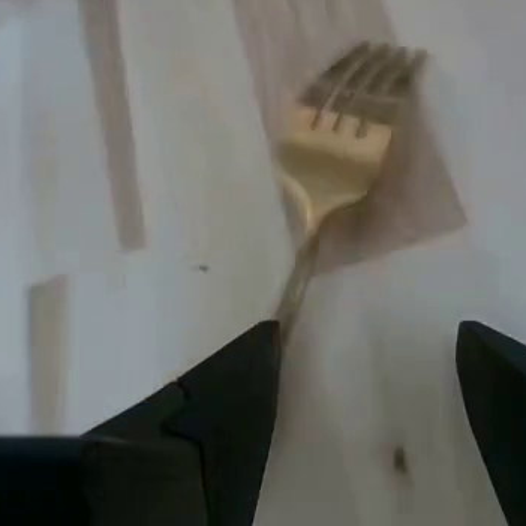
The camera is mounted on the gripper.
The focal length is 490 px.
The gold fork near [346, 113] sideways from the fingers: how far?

To line the gripper up with the gold fork near [346, 113], it needs to move 0.2 in to the left.

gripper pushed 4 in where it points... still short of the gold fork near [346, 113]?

no

